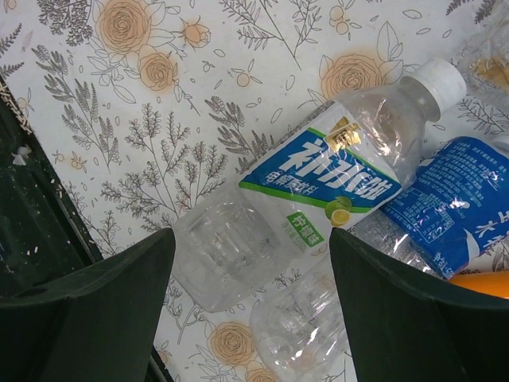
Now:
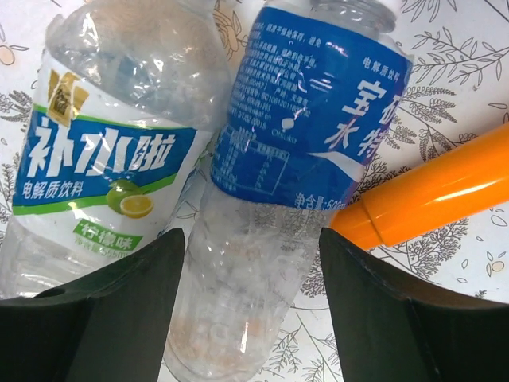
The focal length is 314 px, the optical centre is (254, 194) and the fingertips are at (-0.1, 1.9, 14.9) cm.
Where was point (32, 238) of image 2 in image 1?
[246, 208]
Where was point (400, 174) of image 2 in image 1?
[473, 273]
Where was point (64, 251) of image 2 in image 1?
[265, 227]
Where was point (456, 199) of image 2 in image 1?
out of view
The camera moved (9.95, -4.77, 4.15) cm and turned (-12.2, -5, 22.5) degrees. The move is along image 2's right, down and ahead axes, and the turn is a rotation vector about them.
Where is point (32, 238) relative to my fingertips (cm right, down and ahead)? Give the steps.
In image 1: (246, 208)
Lens distortion: small
Corrected for the turn = (246, 208) rotated by (12.2, 5, -22.5) degrees = (266, 139)
Parallax in x = 266 − 32 = 234 px
Pixels from centre = 266 − 254 = 12 px
Depth = (focal length × move right − pixels from centre × move ahead) ÷ parallax = (314 × 9.95 − 12 × 4.15) ÷ 234 = (3124.3 − 49.8) ÷ 234 = 3074.5 ÷ 234 = 13.1 cm
Right of the camera ≈ -9.4 cm
Down from the camera ≈ 1.9 cm
Offset = (right, down, depth) − fingertips = (-9.4, 1.9, 13.1) − (-0.1, 1.9, 14.9) = (-9.3, 0.0, -1.8) cm
Between the fingers? no
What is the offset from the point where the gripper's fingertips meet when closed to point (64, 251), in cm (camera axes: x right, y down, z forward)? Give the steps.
In image 1: (265, 227)
Lens distortion: small
Corrected for the turn = (265, 227) rotated by (12.2, 5, -22.5) degrees = (291, 149)
Parallax in x = 291 − 64 = 227 px
Pixels from centre = 291 − 254 = 37 px
Depth = (focal length × move right − pixels from centre × move ahead) ÷ parallax = (314 × 9.95 − 37 × 4.15) ÷ 227 = (3124.3 − 153.55) ÷ 227 = 2970.75 ÷ 227 = 13.1 cm
Right of the camera ≈ -8.1 cm
Down from the camera ≈ 2.4 cm
Offset = (right, down, depth) − fingertips = (-8.1, 2.4, 13.1) − (-0.1, 1.9, 14.9) = (-8.0, 0.5, -1.8) cm
Between the fingers? no
